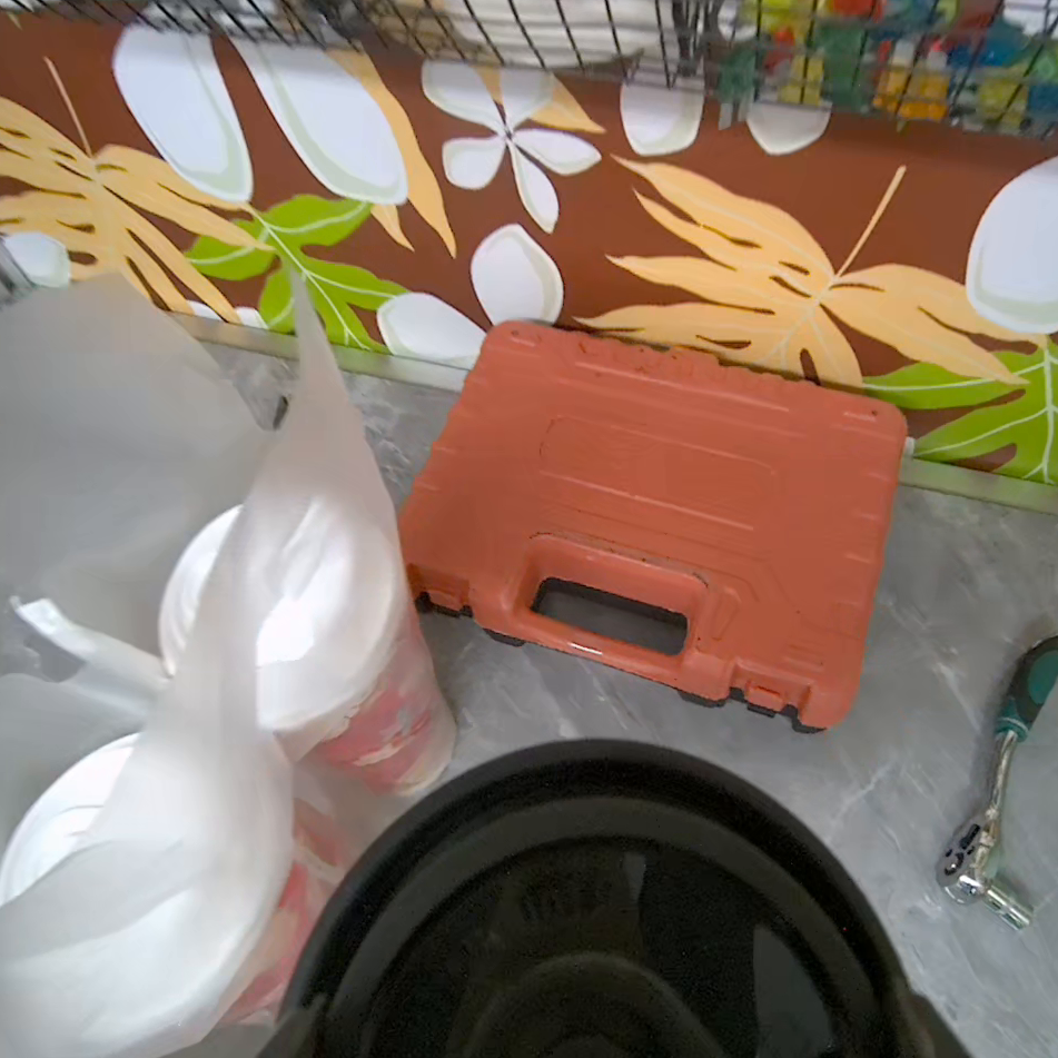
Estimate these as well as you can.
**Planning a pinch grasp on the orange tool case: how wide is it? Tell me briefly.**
roughly 26cm

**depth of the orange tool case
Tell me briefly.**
42cm, roughly.

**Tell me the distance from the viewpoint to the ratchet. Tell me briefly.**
Approximately 38cm.

